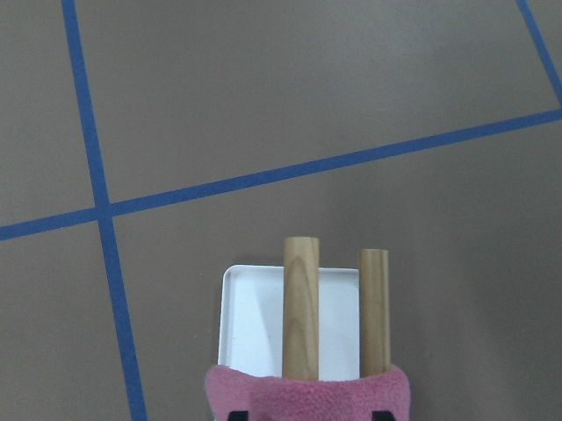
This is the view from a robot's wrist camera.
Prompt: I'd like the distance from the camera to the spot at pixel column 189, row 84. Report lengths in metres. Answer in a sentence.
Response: The range from the camera to the spot at pixel column 189, row 84 is 0.328 m.

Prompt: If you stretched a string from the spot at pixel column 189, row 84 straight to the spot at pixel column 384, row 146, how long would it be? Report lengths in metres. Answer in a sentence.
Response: The spot at pixel column 189, row 84 and the spot at pixel column 384, row 146 are 0.165 m apart.

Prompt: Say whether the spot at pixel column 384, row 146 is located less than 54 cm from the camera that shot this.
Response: yep

